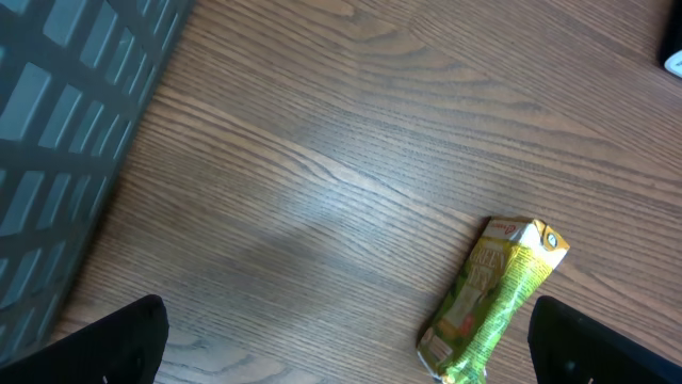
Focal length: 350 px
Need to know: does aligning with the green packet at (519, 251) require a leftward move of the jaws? no
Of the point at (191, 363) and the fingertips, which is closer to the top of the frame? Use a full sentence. The fingertips are closer to the top edge than the point at (191, 363).
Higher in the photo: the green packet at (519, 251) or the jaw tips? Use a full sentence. The green packet at (519, 251) is higher in the photo.
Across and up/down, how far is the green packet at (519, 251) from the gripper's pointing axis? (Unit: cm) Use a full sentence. To center the green packet at (519, 251) on the tool axis, the gripper moves 12.5 centimeters right and 7.2 centimeters down.
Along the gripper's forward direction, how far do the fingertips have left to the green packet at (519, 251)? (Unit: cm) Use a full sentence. The forward distance from the fingertips along the gripper's axis to the green packet at (519, 251) is 13.0 centimeters.
